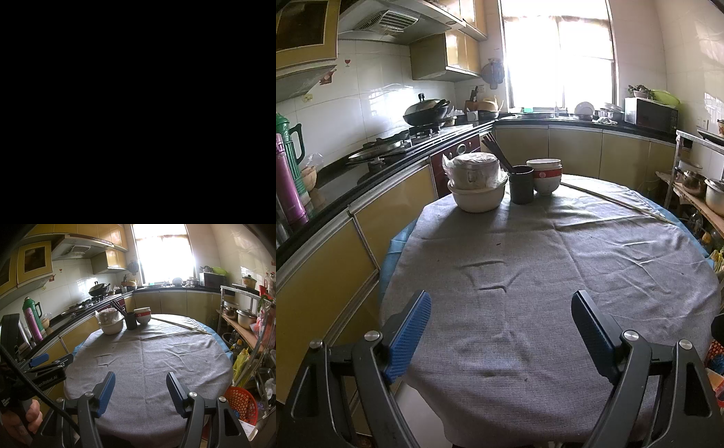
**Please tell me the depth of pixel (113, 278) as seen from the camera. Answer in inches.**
75.9 inches

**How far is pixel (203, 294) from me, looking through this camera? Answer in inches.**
49.6 inches

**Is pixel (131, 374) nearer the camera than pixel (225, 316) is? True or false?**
true

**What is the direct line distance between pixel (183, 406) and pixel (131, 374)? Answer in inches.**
12.5 inches

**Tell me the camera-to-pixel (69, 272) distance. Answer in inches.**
37.0 inches

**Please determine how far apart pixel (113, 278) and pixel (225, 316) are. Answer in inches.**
85.9 inches

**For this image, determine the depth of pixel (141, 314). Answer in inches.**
26.5 inches

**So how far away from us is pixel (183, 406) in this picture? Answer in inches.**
2.8 inches

